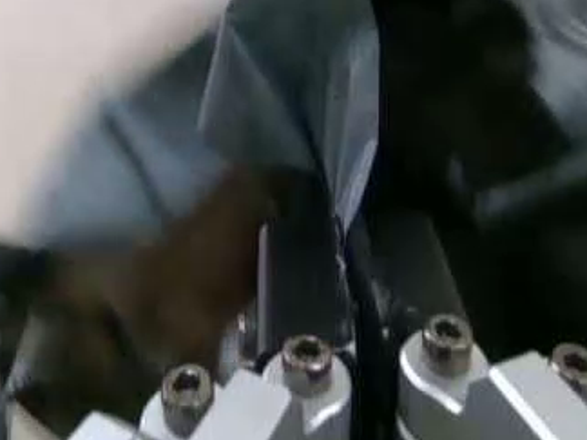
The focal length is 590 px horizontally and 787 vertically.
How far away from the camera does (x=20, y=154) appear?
1.746 ft

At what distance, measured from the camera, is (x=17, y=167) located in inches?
21.10

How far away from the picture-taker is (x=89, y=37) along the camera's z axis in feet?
1.587

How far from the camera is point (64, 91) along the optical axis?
0.501 meters

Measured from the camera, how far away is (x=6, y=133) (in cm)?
53.8

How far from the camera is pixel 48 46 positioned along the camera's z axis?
506 mm

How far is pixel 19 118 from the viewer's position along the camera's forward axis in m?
0.530
